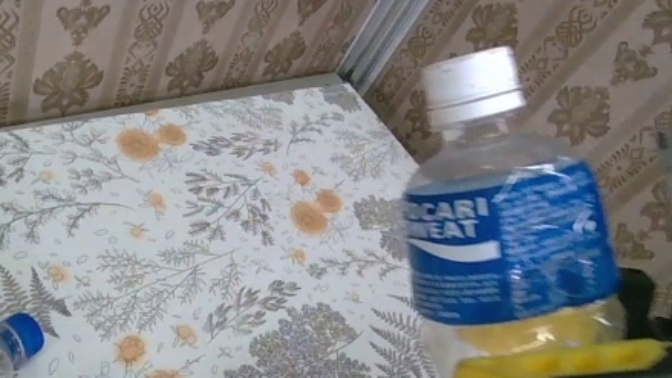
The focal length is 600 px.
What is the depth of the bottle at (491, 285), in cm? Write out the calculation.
True span ≈ 6.5 cm
Edges: (415, 304), (612, 257)
Apparent span = sqrt((612 - 415)^2 + (304 - 257)^2) = 203 px
Distance from the camera = focal length * true span / apparent span = 600 * 6.5 / 203 = 19.2 cm
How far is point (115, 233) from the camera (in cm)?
49.4
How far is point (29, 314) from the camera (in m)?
0.421
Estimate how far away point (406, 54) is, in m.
0.790
